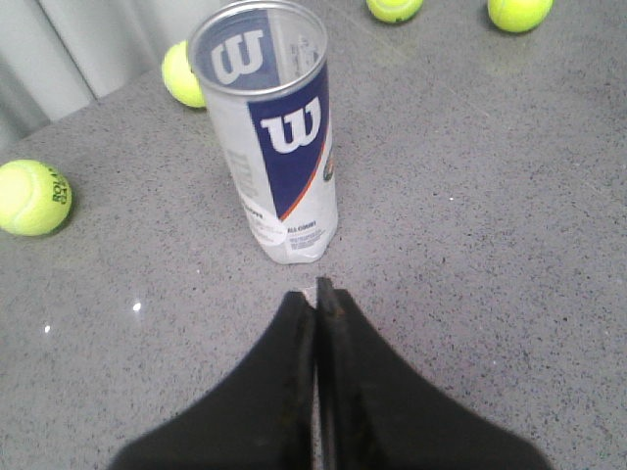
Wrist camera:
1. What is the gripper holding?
Nothing visible
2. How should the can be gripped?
Gently around its sides, keeping it upright
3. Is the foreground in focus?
No, the dark shape at the bottom is blurry, while the speckled surface behind it is fairly sharp.
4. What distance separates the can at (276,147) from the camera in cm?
26.8 centimetres.
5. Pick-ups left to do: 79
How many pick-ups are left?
79 pick-ups
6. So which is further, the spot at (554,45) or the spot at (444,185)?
The spot at (554,45).
